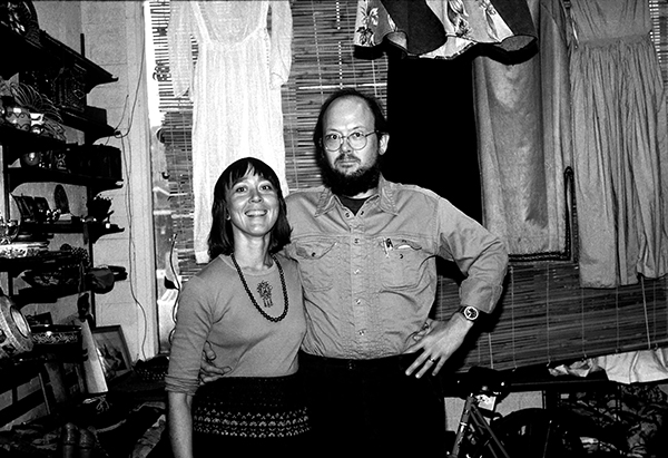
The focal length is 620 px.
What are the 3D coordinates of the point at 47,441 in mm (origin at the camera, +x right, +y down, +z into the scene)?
(-1010, 749, 2180)

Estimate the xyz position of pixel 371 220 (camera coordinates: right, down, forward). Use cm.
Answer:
(13, -3, 210)

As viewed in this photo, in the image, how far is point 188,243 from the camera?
331 cm

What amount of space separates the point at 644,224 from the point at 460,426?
1338 millimetres

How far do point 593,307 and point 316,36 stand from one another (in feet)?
6.91

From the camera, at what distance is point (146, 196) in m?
3.43

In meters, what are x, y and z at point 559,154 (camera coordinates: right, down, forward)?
(1.11, -0.37, 3.04)

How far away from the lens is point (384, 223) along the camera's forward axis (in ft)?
6.89

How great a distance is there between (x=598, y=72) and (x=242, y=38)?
1.78 metres

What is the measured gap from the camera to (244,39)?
309 cm

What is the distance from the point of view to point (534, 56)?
9.89 ft

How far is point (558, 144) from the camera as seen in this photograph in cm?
305

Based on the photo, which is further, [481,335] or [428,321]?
[481,335]

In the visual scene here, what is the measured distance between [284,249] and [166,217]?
62.2 inches

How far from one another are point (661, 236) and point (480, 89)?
1.16 metres

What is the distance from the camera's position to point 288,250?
2152 mm

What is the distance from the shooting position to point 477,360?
3.32 metres

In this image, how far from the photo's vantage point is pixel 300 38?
329cm

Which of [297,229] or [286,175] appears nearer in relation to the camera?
[297,229]

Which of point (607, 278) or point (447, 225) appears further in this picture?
point (607, 278)

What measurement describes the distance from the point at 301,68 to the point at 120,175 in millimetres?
1100
